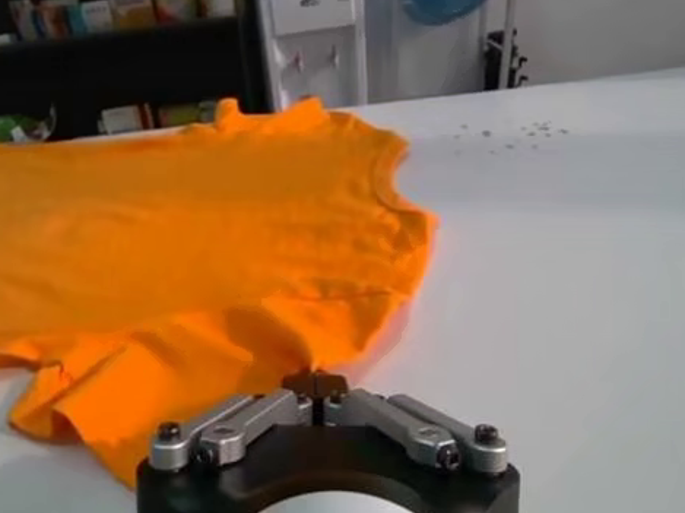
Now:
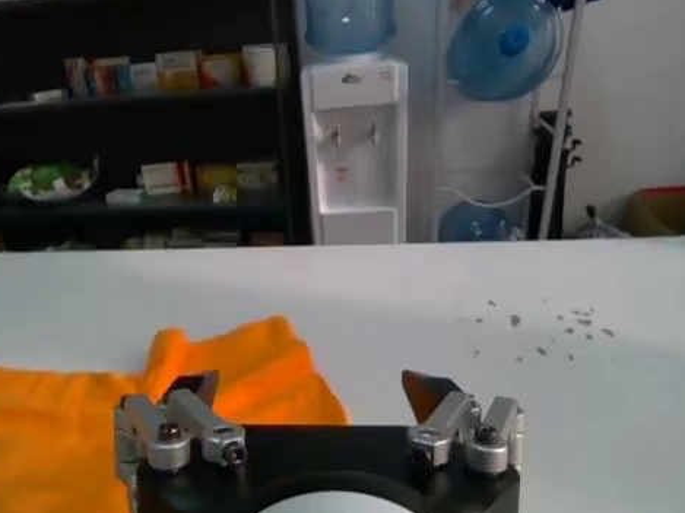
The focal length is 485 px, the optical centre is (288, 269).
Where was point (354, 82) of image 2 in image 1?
[312, 4]
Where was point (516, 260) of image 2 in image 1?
[480, 103]
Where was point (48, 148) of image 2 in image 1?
[1, 99]
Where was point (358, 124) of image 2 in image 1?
[319, 50]
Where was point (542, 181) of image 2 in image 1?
hidden
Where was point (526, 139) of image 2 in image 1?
[476, 62]
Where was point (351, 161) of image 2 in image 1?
[313, 87]
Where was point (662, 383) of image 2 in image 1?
[608, 152]
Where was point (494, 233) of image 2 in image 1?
hidden
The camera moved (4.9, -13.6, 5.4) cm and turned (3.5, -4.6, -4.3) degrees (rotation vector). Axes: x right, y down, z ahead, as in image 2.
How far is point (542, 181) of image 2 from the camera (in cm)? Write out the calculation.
In image 1: hidden, so can't triangulate
Estimated depth ≈ 161.2 cm
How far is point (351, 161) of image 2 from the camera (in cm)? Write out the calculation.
In image 1: (313, 87)
Lens distortion: small
With the camera's turn undone = (313, 87) rotated by (-3.5, 4.6, 4.3) degrees = (364, 122)
Disparity in y = 122 − 161 = -39 px
Pixels from centre = 122 − 269 = -147 px
Depth = (focal length × move down − pixels from centre × move ahead) / disparity = (485 × (-13.6) − (-147) × 5.4) / (-39) = (-6596 − (-793.8)) / (-39) = -5802.2 / (-39) = 148.8 cm
